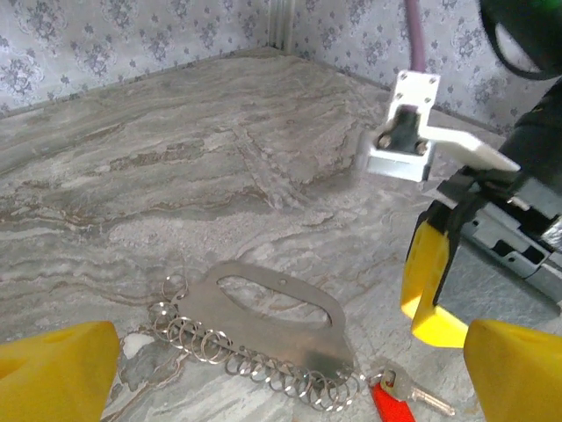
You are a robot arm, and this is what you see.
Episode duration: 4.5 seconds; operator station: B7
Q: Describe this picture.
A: A flat metal piece with a handle slot and a row of rings lies near a key with a red tag, with yellow gripper fingers at the edges and another yellow-fingered gripper on the right.
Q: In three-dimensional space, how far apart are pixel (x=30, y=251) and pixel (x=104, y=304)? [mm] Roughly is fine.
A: 97
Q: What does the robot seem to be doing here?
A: Possibly handling a key and ring holder
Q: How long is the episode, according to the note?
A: The episode lasts 4.5 seconds.
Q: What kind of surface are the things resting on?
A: A grey marble-patterned surface
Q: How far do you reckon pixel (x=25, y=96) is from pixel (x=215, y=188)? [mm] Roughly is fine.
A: 353
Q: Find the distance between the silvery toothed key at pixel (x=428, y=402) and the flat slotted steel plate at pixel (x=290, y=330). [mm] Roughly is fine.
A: 110
